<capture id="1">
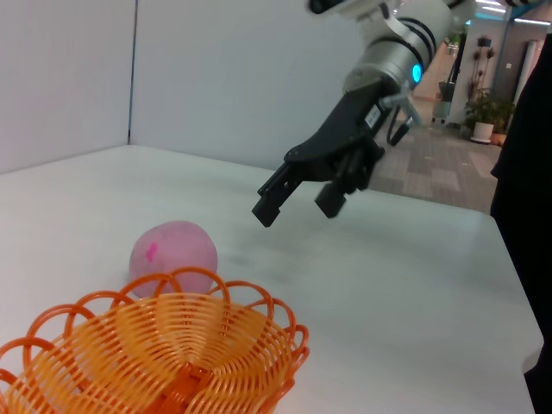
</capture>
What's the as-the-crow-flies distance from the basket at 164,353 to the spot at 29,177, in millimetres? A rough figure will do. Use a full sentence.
Measured point to point, the basket at 164,353 and the spot at 29,177 are 397 millimeters apart.
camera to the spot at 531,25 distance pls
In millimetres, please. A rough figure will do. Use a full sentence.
From the viewpoint of this photo, the spot at 531,25 is 3525 millimeters away.
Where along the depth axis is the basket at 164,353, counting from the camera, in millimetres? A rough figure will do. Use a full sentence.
From the lens, the basket at 164,353 is about 272 millimeters away.
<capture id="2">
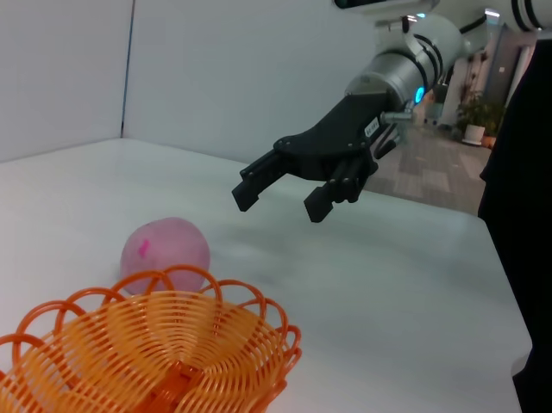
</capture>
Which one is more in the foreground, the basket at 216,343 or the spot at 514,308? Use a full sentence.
The basket at 216,343 and the spot at 514,308 differ in depth, and the closer of them is the basket at 216,343.
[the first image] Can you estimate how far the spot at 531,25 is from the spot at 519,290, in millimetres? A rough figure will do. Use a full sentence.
The spot at 519,290 and the spot at 531,25 are 3664 millimeters apart.
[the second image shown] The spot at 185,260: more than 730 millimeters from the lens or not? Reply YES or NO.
NO
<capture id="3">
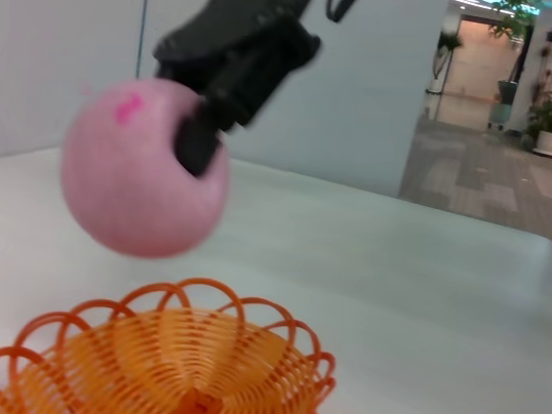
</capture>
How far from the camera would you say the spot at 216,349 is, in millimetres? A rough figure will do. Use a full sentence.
The range from the camera to the spot at 216,349 is 293 millimeters.
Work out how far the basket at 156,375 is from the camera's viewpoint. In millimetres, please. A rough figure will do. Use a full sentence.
The basket at 156,375 is at a depth of 276 millimeters.
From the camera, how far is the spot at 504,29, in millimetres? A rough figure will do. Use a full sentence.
The depth at the spot at 504,29 is 3177 millimeters.
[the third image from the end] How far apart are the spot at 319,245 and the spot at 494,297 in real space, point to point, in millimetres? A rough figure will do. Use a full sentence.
distance from the spot at 319,245 to the spot at 494,297 is roughly 156 millimeters
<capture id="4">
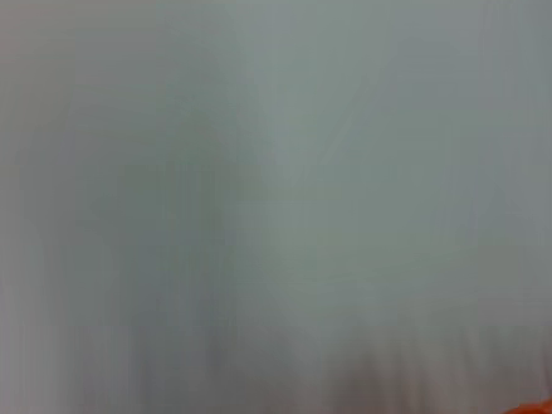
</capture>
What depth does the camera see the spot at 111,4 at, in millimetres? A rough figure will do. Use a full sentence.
The distance from the camera to the spot at 111,4 is 233 millimeters.
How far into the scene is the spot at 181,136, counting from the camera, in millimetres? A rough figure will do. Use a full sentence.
The spot at 181,136 lies at roughly 235 millimeters from the camera.
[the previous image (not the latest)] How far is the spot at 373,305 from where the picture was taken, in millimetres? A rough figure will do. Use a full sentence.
The distance between the camera and the spot at 373,305 comes out to 432 millimeters.
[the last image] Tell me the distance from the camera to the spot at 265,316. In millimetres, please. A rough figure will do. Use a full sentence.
The z-distance from the camera to the spot at 265,316 is 234 millimeters.
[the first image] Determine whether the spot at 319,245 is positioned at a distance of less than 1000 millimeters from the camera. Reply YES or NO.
YES
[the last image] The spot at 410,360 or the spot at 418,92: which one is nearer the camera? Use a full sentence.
Of the two, the spot at 410,360 and the spot at 418,92, the one nearest the camera is the spot at 410,360.
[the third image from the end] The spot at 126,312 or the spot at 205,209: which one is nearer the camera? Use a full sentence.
Checking the spot at 126,312 against the spot at 205,209, the one with less depth is the spot at 126,312.
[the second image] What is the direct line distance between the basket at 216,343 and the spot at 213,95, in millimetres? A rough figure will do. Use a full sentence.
Taking depth into account, the basket at 216,343 and the spot at 213,95 are 547 millimeters apart.
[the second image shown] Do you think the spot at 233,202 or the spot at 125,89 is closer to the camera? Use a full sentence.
Of the spot at 233,202 and the spot at 125,89, the one in front from the camera's view is the spot at 233,202.
